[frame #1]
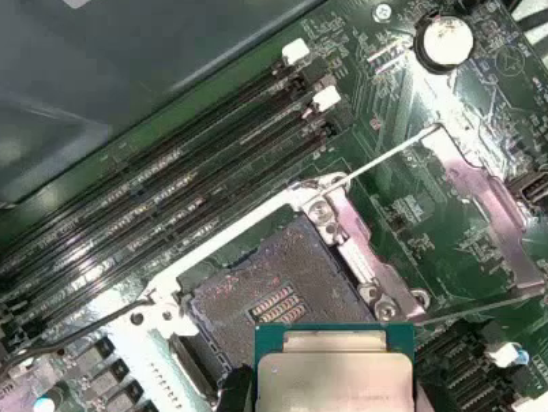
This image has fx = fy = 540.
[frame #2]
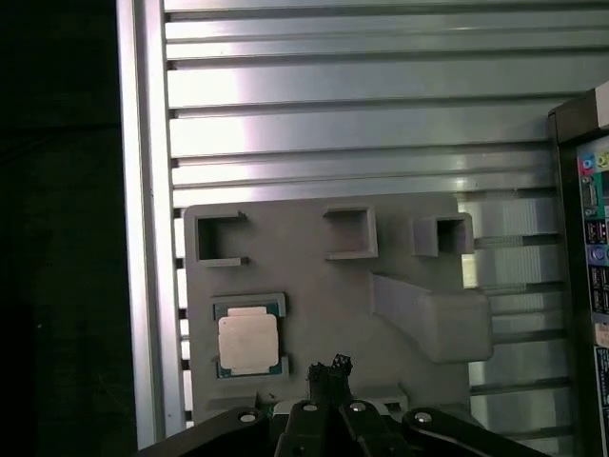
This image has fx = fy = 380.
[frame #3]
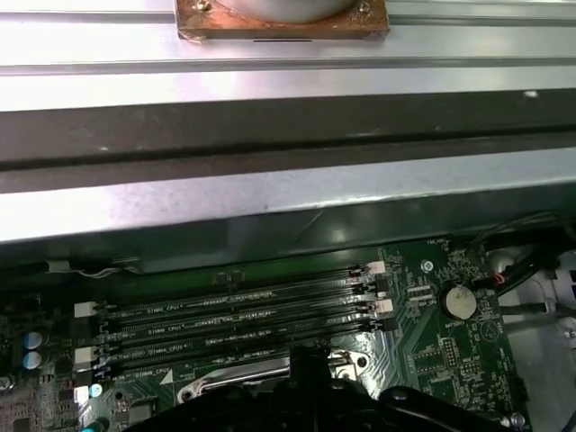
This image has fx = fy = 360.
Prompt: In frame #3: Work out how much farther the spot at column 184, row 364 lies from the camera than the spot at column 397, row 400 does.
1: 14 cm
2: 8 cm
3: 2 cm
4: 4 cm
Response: 2

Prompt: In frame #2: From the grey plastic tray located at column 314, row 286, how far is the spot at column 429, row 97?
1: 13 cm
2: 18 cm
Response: 2

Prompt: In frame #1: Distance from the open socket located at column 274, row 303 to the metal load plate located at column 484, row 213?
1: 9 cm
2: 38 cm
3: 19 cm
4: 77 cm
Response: 1

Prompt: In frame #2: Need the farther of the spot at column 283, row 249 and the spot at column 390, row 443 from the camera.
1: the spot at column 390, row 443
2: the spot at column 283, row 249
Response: 2

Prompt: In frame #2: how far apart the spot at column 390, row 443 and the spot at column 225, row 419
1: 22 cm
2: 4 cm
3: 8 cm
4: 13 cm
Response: 2

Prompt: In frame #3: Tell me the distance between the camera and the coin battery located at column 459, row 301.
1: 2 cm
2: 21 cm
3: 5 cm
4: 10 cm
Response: 2

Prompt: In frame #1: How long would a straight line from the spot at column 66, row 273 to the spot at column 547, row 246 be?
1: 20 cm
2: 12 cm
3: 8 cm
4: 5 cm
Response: 1

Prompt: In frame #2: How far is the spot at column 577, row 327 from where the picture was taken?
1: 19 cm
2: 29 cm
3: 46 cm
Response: 2

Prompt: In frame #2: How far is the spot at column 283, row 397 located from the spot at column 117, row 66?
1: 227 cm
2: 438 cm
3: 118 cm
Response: 3

